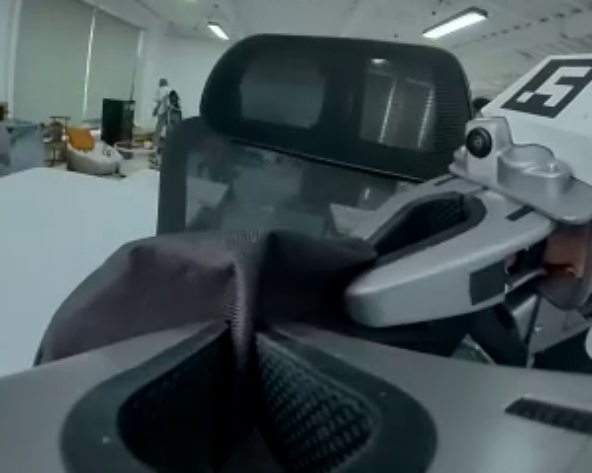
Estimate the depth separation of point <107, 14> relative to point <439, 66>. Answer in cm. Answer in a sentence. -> Point <107, 14> is 278 cm farther back.
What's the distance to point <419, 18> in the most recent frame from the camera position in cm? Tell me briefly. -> Looks like 325 cm.
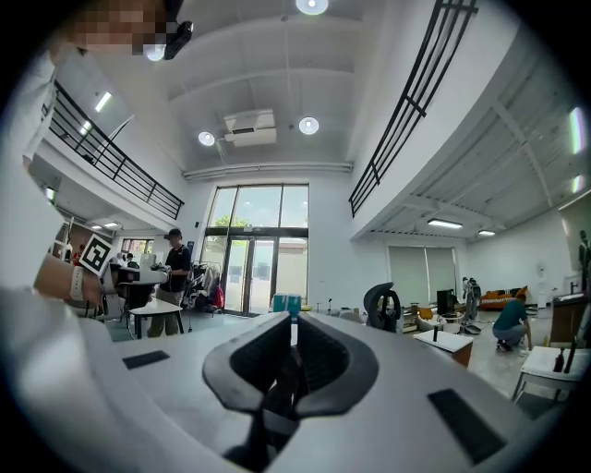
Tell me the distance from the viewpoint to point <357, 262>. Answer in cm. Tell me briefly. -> Depth: 349 cm.
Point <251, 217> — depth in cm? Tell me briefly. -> Roughly 422 cm.
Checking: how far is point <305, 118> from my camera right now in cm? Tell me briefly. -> Somewhere near 276 cm.
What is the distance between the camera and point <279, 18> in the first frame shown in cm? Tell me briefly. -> Close to 397 cm.
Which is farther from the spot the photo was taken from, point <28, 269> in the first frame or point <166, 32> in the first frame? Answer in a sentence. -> The more distant is point <166, 32> in the first frame.
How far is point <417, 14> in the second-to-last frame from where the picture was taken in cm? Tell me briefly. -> Depth: 314 cm.
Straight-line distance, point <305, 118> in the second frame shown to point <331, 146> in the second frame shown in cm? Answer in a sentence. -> They're about 152 cm apart.
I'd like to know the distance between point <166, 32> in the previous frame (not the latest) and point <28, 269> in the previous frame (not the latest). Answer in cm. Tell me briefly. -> approx 524 cm
